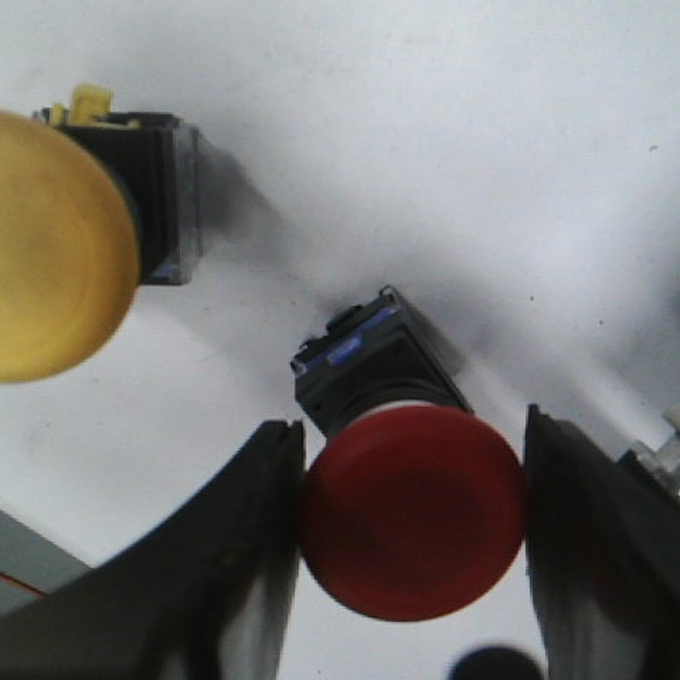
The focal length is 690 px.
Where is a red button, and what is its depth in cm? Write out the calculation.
Pixel: (412, 510)
Endpoints: (302, 513), (524, 513)
Size in the image = 524 − 302 = 222 px
Real size ≈ 3.7 cm
Distance = focal length × real size ÷ size in the image = 690 × 3.7 ÷ 222 = 11.5 cm
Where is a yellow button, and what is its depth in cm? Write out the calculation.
Pixel: (47, 240)
Endpoints: (48, 126), (48, 376)
Size in the image = 376 − 126 = 250 px
Real size ≈ 3.6 cm
Distance = focal length × real size ÷ size in the image = 690 × 3.6 ÷ 250 = 9.9 cm
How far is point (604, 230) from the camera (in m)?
0.18
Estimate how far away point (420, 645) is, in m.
0.21
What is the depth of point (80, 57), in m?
0.16
